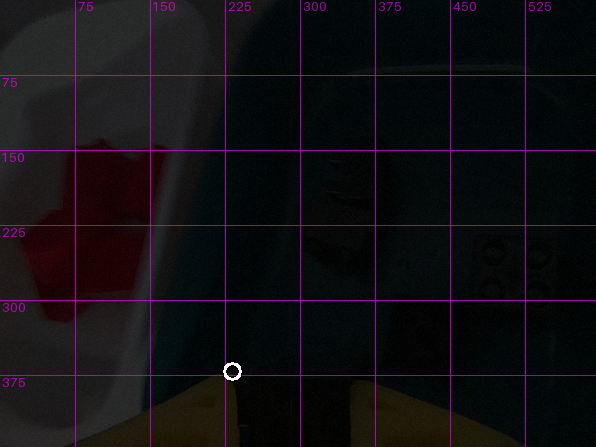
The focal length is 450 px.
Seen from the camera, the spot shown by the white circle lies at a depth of 21.7 cm.
